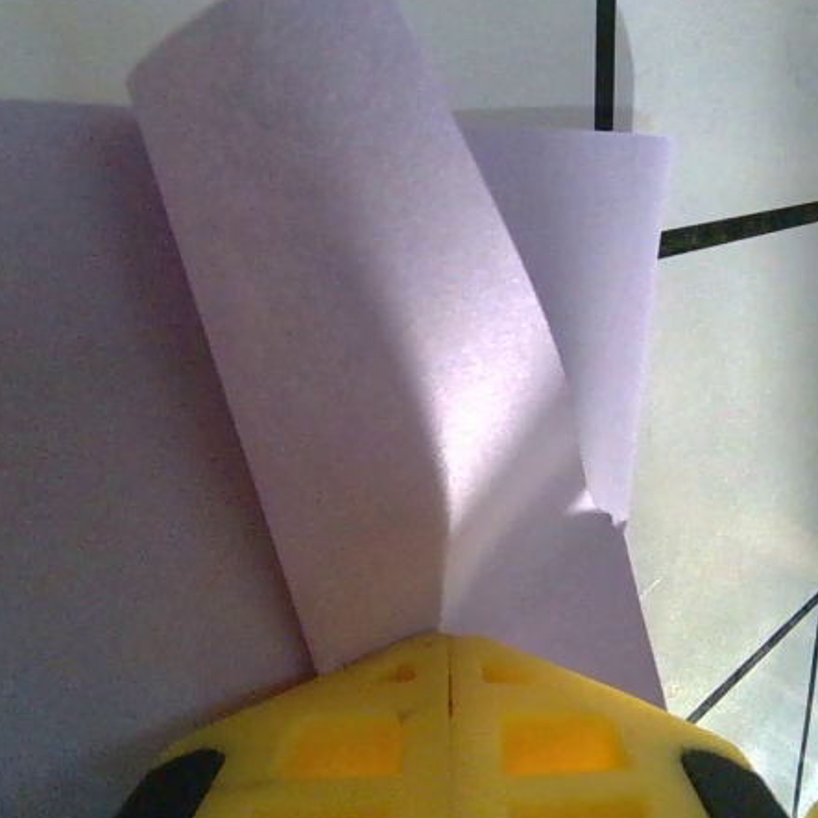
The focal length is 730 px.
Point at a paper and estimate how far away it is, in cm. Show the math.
Location: (384, 351)
Edges: (390, 639), (399, 17)
Size in pixels = sqrt((399 - 390)^2 + (639 - 17)^2) = 622 px
Physical size: about 6.7 cm
Distance = focal length * physical size / size in pixels = 730 * 6.7 / 622 = 7.9 cm
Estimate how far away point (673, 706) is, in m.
0.145
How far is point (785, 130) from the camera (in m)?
0.126
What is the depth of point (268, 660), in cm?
7.7
